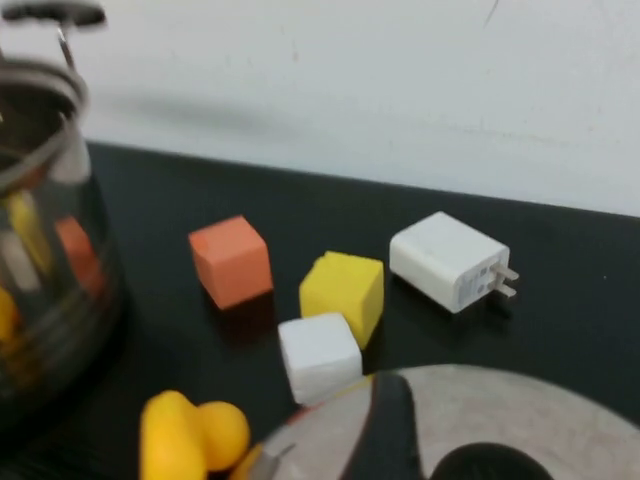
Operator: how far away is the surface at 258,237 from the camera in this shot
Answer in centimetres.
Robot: 34.7cm
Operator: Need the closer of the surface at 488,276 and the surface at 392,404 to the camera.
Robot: the surface at 392,404
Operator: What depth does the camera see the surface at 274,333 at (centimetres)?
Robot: 33.2cm
